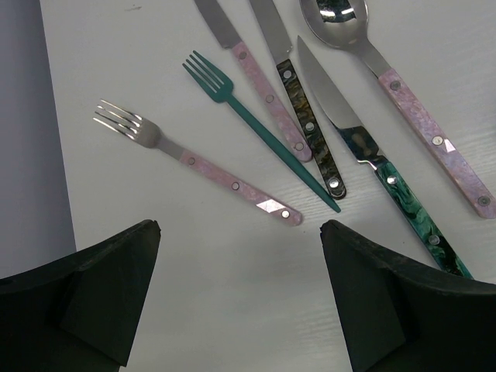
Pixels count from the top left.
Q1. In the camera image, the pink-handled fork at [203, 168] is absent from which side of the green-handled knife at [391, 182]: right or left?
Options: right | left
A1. right

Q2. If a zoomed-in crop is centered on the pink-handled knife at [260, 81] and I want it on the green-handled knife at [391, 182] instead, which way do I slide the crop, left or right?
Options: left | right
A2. right

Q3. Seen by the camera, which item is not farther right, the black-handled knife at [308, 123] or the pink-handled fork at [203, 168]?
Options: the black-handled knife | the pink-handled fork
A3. the pink-handled fork

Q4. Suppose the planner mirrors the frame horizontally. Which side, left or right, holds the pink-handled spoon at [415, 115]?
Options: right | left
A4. left

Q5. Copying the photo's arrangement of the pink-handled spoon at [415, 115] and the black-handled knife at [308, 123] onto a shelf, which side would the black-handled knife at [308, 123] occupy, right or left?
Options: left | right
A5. left

